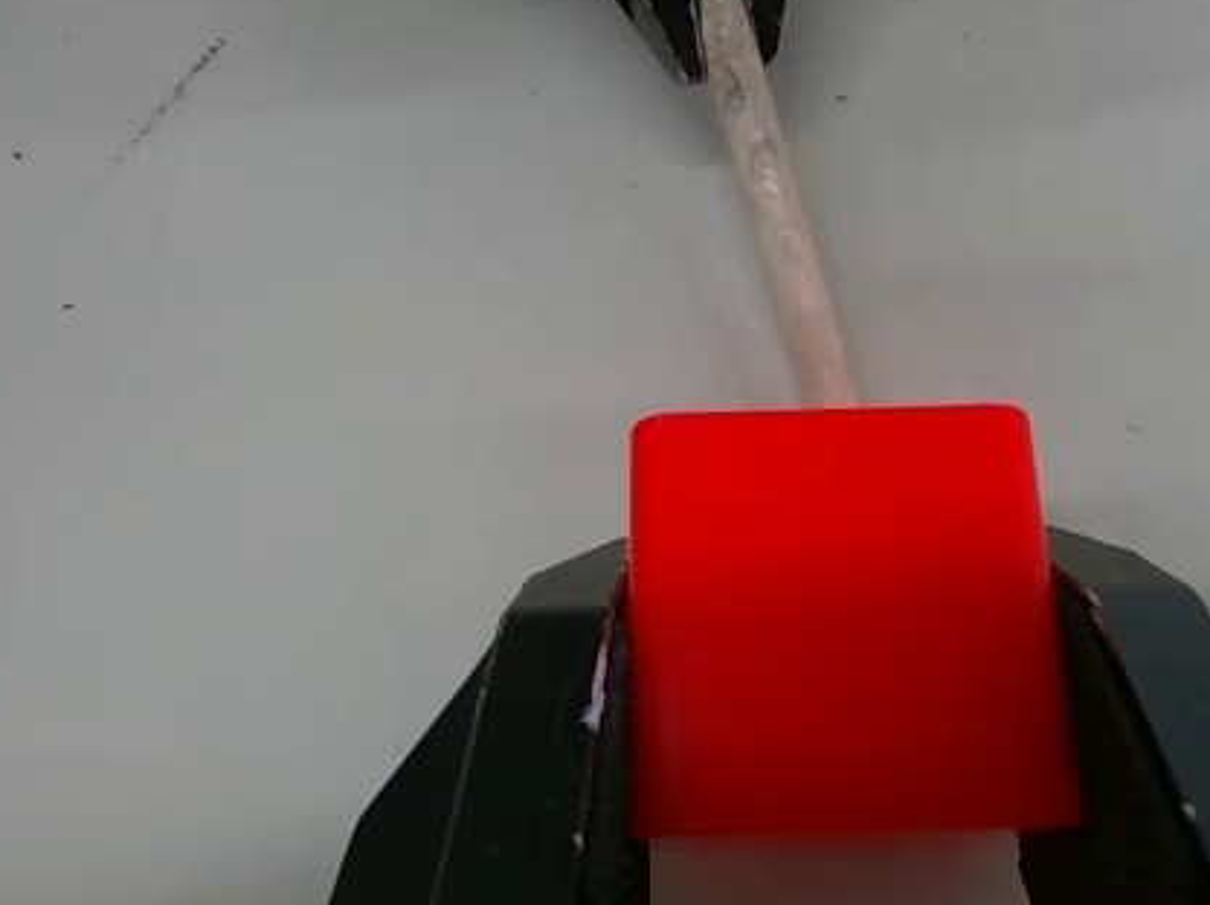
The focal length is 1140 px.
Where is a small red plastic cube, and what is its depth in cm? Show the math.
Position in the image: (842, 616)
Endpoints: (842, 406), (858, 837)
Size in pixels = sqrt((858 - 842)^2 + (837 - 406)^2) = 431 px
Actual size ≈ 2.9 cm
Depth = focal length * actual size / size in pixels = 1140 * 2.9 / 431 = 7.7 cm
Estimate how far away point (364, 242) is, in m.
0.116
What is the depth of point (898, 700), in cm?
7.5
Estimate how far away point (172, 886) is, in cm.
9.5
